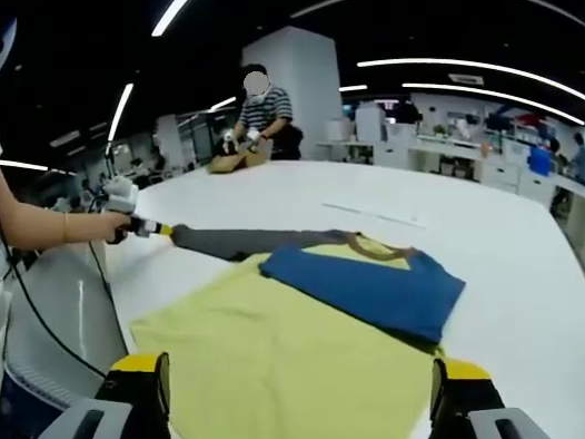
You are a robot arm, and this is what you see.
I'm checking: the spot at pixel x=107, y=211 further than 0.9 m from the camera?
no
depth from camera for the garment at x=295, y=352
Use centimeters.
22.9 cm
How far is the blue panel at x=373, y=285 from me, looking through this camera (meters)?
0.311 m
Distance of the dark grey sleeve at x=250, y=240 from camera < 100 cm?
yes
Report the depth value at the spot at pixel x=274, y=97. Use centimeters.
158.8 cm
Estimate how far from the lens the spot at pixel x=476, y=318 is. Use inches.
8.7 in
